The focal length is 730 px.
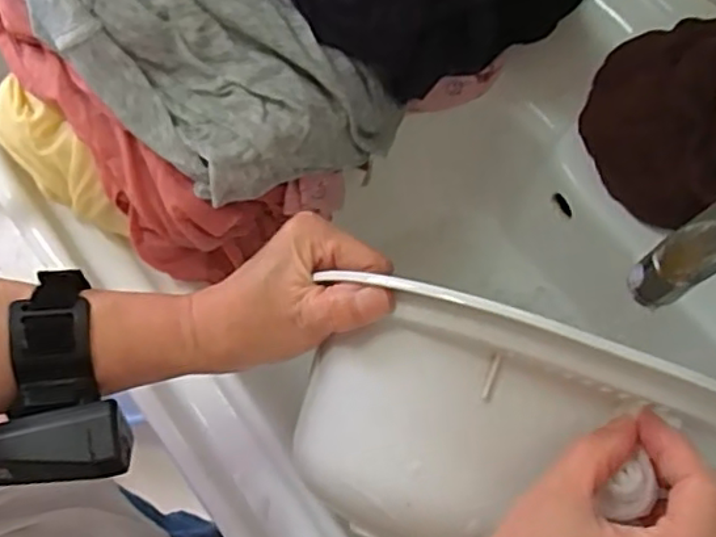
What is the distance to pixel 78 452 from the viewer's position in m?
0.330

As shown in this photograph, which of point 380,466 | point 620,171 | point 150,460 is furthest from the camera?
point 150,460

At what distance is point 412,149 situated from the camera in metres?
0.602

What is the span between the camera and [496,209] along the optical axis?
1.909ft

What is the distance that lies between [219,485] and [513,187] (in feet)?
1.032

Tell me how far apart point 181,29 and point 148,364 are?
190 mm

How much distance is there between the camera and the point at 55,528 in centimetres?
38.4

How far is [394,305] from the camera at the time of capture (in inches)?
12.16

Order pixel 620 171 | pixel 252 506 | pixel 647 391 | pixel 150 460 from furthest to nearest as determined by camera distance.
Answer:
1. pixel 150 460
2. pixel 620 171
3. pixel 252 506
4. pixel 647 391

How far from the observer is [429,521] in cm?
30.9

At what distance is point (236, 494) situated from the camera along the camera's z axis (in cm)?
46.2

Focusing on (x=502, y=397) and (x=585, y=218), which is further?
(x=585, y=218)

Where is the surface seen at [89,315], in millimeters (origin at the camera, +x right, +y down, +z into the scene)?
(-131, 23, 353)

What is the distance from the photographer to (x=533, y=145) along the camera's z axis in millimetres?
570

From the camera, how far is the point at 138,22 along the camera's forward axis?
0.406 metres

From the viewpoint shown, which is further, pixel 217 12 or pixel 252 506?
pixel 252 506

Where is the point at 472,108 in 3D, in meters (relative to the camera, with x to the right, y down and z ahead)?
(0.091, -0.127, 0.588)

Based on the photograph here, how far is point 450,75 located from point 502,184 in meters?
0.094

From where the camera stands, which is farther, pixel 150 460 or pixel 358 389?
pixel 150 460

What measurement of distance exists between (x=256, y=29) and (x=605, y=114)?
0.248m

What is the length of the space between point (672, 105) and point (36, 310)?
0.398m

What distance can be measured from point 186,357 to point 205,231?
0.137 m

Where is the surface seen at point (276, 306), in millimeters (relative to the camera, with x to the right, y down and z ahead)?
(-39, 18, 343)
